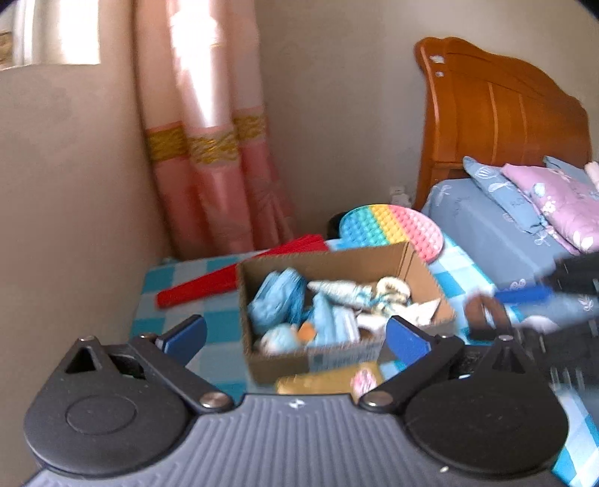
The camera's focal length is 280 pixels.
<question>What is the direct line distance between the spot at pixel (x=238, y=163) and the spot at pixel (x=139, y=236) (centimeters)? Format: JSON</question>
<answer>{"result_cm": 21.5}</answer>
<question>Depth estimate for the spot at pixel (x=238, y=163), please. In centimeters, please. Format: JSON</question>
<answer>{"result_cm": 46.0}</answer>
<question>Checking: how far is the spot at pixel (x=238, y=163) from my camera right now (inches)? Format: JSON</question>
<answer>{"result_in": 18.1}</answer>
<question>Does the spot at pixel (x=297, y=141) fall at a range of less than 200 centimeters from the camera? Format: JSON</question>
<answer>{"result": true}</answer>
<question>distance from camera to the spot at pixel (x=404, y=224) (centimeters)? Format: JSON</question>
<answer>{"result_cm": 51.1}</answer>
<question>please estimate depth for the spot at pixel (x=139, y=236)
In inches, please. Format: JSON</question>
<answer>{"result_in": 16.7}</answer>
